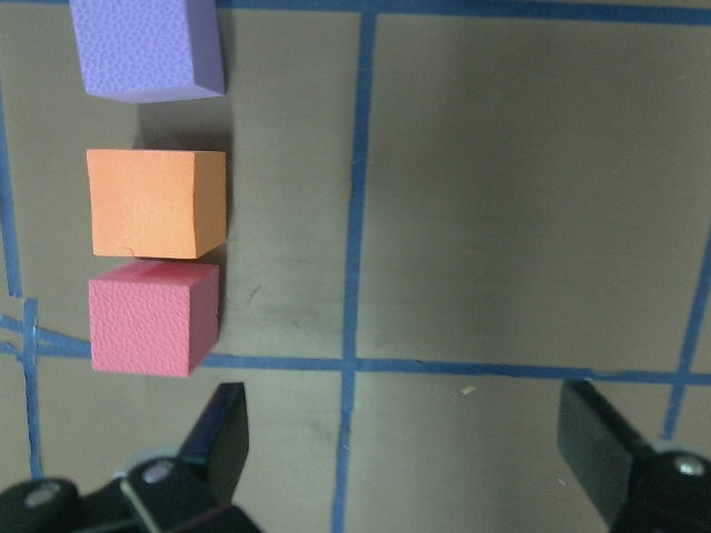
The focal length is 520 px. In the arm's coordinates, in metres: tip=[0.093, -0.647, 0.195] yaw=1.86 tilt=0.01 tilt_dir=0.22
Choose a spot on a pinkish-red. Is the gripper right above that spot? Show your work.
Pinkish-red: pixel (151, 317)
Going straight down, the gripper lands at: (388, 256)
Offset right in the picture: about -0.142 m
Offset up in the picture: about -0.022 m
Picture right, in the arm's axes = (cos(yaw), sin(yaw)) = (cos(1.86), sin(1.86)) = (-0.285, 0.958)
Picture up, in the arm's axes = (-sin(yaw), cos(yaw)) = (-0.958, -0.285)
Move = offset right * picture right + offset up * picture up = -0.142 * (-0.285, 0.958) + (-0.022) * (-0.958, -0.285) = (0.062, -0.130) m
New position = tip + move = (0.093, -0.647) + (0.062, -0.130) = (0.155, -0.777) m
Length of the move = sqrt(0.062^2 + (-0.130)^2) = 0.144 m
Lined up (within 0.02 m)? 0.144 >= 0.02, so no
